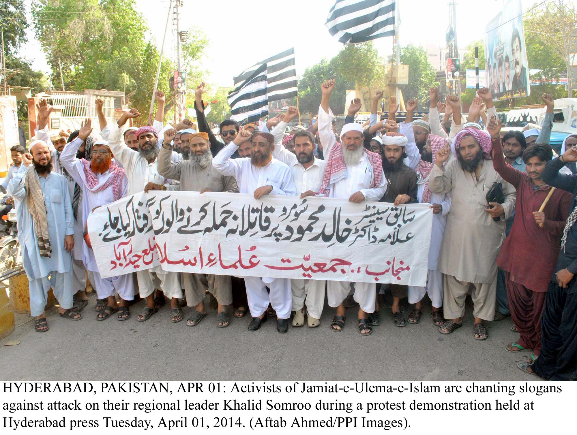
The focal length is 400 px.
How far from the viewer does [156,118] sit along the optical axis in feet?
16.8

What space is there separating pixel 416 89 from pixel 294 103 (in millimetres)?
14864

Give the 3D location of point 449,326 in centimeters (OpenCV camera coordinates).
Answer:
(155, 105, 388)

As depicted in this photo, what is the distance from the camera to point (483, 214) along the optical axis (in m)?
3.71

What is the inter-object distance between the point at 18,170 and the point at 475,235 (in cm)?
465

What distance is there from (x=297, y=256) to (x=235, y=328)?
968 mm

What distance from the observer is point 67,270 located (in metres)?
4.30

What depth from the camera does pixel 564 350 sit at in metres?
2.96

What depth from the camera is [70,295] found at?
4387 millimetres

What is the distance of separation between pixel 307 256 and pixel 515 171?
200 cm

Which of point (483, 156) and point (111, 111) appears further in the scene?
point (111, 111)

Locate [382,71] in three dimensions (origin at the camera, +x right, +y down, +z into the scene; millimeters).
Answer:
(9286, -14404, 39688)

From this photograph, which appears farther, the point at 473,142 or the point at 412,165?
the point at 412,165

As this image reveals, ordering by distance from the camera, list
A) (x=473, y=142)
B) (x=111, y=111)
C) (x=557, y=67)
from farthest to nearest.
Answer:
(x=557, y=67) > (x=111, y=111) > (x=473, y=142)

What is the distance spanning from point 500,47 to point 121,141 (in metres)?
16.5

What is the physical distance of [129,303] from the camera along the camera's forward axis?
15.4ft

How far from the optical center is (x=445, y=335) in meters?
3.83

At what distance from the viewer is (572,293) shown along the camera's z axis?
2916mm

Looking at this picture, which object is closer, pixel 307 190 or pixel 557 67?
pixel 307 190

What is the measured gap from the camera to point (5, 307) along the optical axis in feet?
13.2

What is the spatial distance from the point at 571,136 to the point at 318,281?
10.5 ft

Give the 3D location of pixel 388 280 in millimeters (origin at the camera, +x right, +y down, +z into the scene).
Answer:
(966, 605, 3902)

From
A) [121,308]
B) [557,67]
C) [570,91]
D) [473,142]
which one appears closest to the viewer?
[473,142]
